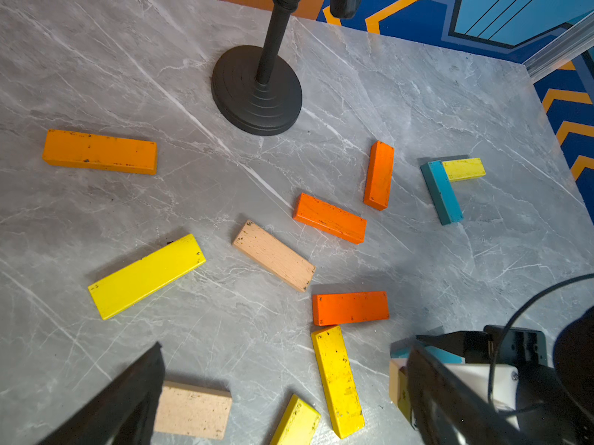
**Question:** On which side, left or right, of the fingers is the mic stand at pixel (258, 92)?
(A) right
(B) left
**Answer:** (B) left

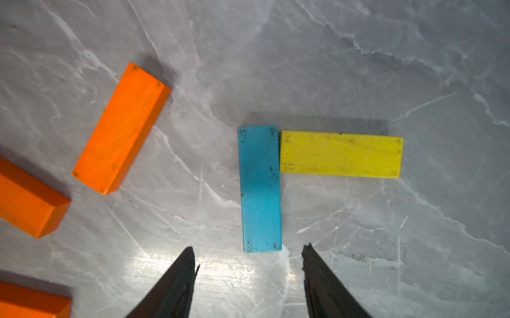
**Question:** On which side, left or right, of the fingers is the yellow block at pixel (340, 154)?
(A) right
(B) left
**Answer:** (A) right

